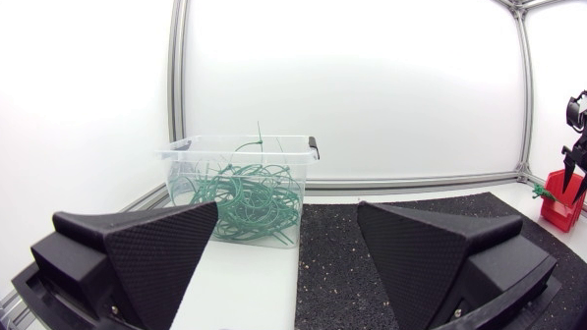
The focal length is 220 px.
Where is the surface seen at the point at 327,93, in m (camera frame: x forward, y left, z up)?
(0.578, -0.094, 0.192)

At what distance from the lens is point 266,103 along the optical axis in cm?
59.2

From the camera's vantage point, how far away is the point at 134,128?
0.425 m

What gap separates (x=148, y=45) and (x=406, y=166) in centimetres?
80.9

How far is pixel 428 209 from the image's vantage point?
17.48 inches

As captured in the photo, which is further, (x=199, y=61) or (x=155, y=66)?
(x=199, y=61)

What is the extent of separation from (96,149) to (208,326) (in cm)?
37.5

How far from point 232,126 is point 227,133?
2.6cm

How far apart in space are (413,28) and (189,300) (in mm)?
820

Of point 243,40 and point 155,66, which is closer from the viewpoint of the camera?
point 155,66

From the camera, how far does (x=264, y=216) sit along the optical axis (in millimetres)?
356

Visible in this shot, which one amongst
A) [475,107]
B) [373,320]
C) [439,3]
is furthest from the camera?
[475,107]

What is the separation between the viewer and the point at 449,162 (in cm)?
61.4

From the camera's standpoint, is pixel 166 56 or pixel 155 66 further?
pixel 166 56

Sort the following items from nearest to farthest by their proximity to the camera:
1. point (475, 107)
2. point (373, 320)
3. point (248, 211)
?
point (373, 320)
point (248, 211)
point (475, 107)

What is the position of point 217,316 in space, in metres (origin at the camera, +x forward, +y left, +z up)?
(0.220, 0.091, -0.192)

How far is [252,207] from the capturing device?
35.1 centimetres

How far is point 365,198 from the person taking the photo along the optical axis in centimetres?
56.7

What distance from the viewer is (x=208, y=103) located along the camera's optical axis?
59.7cm

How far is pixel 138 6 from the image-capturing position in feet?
1.101

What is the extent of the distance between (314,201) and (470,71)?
678 mm

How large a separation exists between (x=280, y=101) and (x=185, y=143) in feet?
0.913

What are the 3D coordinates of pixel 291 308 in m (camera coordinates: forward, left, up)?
(0.241, 0.001, -0.183)
